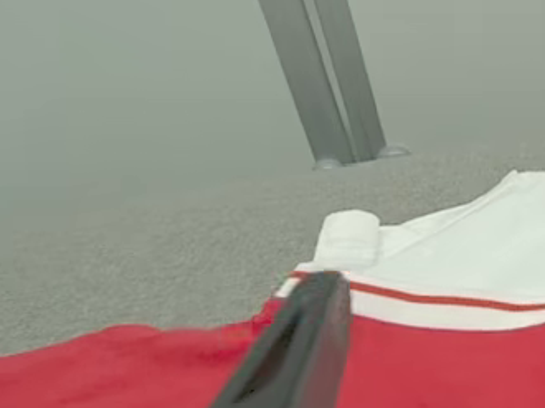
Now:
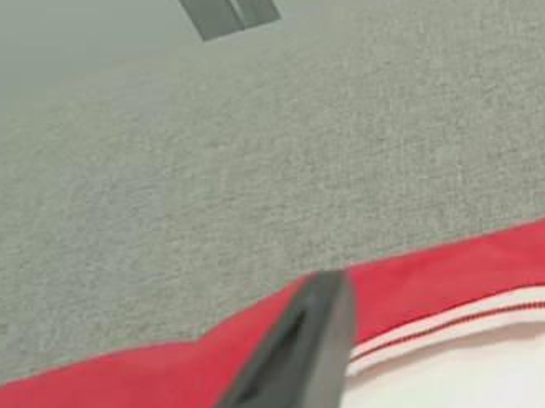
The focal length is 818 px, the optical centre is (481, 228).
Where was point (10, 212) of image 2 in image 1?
[189, 295]
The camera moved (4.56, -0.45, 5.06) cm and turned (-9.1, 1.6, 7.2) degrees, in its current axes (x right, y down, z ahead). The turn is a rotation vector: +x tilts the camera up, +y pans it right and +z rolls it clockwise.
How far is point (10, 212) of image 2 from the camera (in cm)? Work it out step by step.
In image 1: (189, 295)
Lens distortion: small
With the camera's turn undone = (189, 295) rotated by (9.1, -1.6, -7.2) degrees = (167, 203)
Parallax in x = 167 - 10 = 157 px
Pixels from centre = 167 - 481 = -314 px
Depth = (focal length · move right - pixels from centre · move ahead) / parallax = (818 · 4.56 - (-314) · 5.06) / 157 = (3730.08 - (-1588.84)) / 157 = 5318.92 / 157 = 33.9 cm
